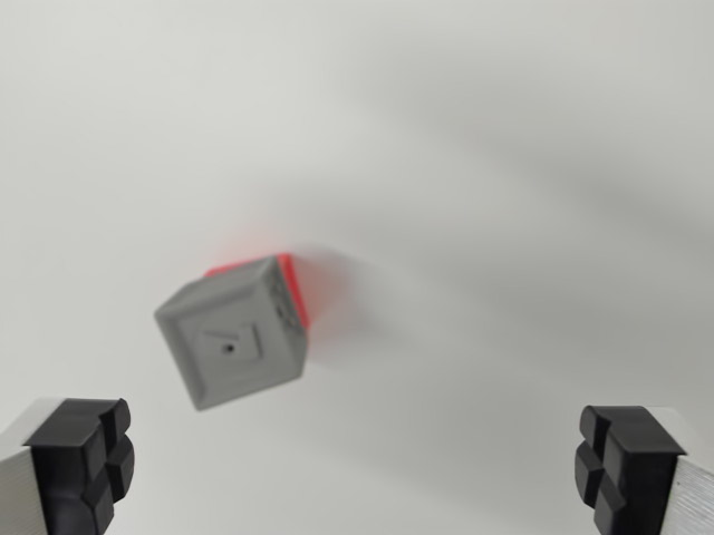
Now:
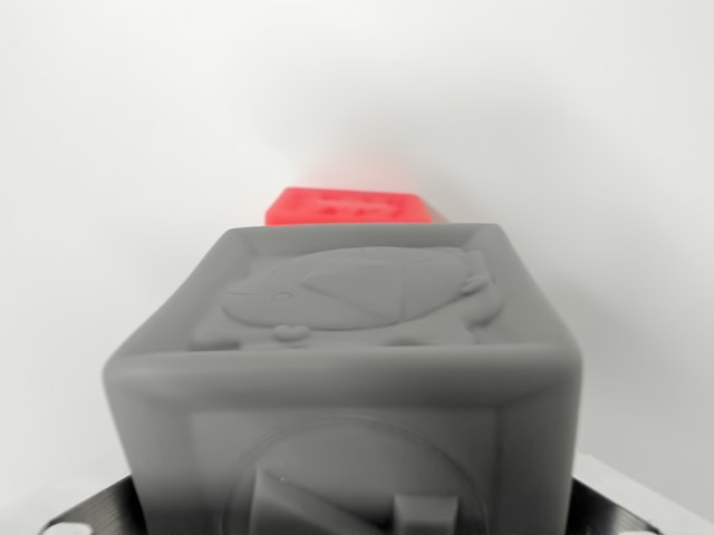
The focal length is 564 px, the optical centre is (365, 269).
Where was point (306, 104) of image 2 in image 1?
[204, 220]
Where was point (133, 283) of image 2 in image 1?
[136, 350]
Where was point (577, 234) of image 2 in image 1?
[390, 252]
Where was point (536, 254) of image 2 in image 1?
[370, 271]
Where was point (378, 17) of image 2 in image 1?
[230, 162]
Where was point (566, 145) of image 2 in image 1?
[364, 203]
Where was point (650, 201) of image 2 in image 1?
[427, 221]
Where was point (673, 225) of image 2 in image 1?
[447, 232]
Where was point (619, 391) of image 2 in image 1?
[455, 342]
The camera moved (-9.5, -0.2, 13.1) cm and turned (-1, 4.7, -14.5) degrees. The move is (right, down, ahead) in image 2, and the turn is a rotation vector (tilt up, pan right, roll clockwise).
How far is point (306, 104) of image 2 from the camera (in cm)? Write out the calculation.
In image 1: (204, 220)
Lens distortion: small
Without the rotation = (204, 220) rotated by (1, -4.7, 14.5) degrees = (172, 163)
Shift in x = 172 - 306 = -134 px
Pixels from centre = 172 - 365 = -193 px
Depth = (focal length * move right - pixels from centre * move ahead) / shift = (564 * (-9.5) - (-193) * 13.1) / (-134) = (-5358 - (-2528.3)) / (-134) = -2829.7 / (-134) = 21.1 cm
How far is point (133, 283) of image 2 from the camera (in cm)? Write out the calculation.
In image 1: (136, 350)
Lens distortion: small
Without the rotation = (136, 350) rotated by (1, -4.7, 14.5) degrees = (68, 275)
Shift in x = 68 - 133 = -65 px
Pixels from centre = 68 - 365 = -297 px
Depth = (focal length * move right - pixels from centre * move ahead) / shift = (564 * (-9.5) - (-297) * 13.1) / (-65) = (-5358 - (-3890.7)) / (-65) = -1467.3 / (-65) = 22.6 cm
